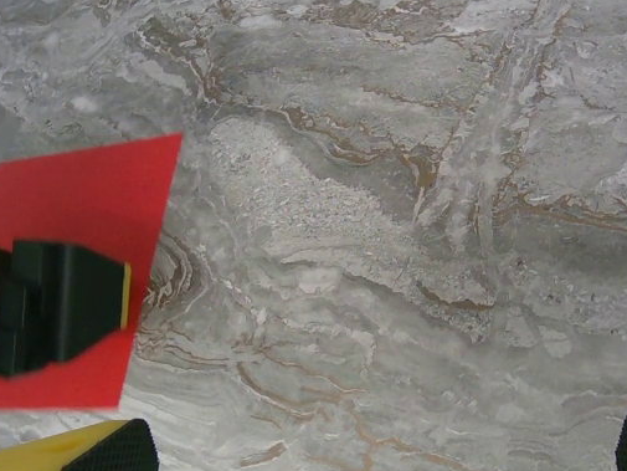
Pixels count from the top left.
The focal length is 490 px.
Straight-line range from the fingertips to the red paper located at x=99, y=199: 12.7in.
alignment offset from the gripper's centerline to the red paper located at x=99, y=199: 7.8in to the left, 1.4in down.
